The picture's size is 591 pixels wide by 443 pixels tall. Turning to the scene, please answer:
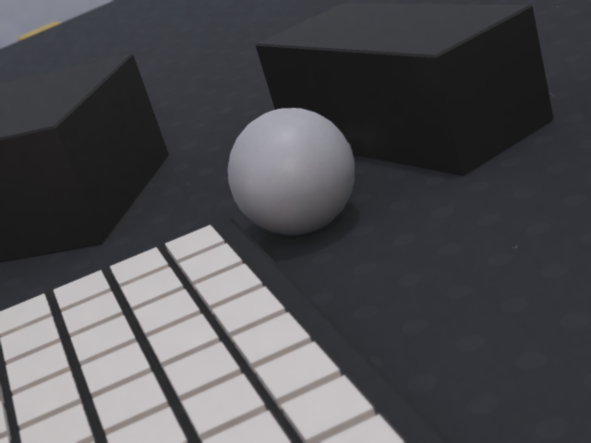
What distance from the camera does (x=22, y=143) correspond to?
37.5cm

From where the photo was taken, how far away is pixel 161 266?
0.31m

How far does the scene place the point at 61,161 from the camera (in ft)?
1.23

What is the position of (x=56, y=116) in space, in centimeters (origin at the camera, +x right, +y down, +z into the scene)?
(-9.0, -3.9, 38.0)

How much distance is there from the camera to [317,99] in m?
0.40

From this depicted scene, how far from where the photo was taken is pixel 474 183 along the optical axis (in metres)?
0.34

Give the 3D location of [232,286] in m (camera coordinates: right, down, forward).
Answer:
(-0.018, 0.018, 0.287)

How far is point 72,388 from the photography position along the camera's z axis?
0.852ft

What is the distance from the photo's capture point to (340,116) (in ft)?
1.29

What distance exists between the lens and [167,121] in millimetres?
515

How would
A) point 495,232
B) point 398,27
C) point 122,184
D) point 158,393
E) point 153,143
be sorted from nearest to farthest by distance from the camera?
point 158,393 < point 495,232 < point 398,27 < point 122,184 < point 153,143

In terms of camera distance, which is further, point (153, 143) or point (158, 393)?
point (153, 143)

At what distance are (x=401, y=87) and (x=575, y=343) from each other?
5.42 inches

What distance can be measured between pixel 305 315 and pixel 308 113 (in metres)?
0.09

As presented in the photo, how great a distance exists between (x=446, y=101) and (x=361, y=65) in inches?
1.64

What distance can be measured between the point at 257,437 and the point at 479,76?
0.18 m

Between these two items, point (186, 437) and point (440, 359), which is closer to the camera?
point (186, 437)

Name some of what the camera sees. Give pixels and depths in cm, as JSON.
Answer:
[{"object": "ball", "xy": [291, 172], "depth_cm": 32.0}]
